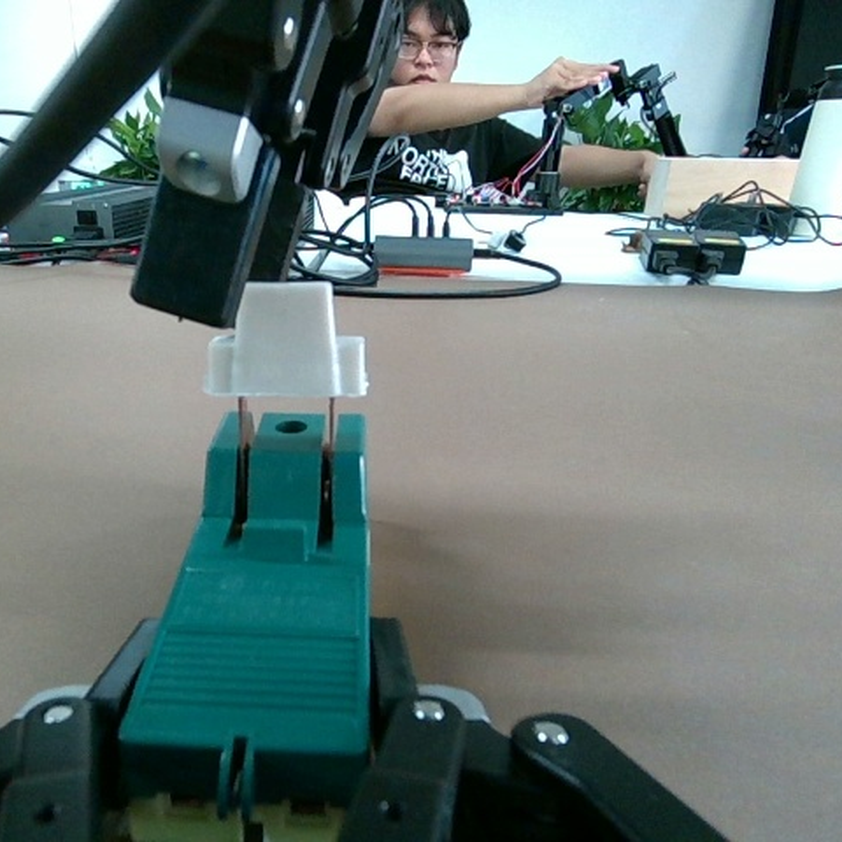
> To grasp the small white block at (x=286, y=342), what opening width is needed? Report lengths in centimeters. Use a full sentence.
The physical width of the small white block at (x=286, y=342) comes out to 3.9cm.
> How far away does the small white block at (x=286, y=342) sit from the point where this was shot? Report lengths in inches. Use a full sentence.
The distance between the lens and the small white block at (x=286, y=342) is 6.7in.
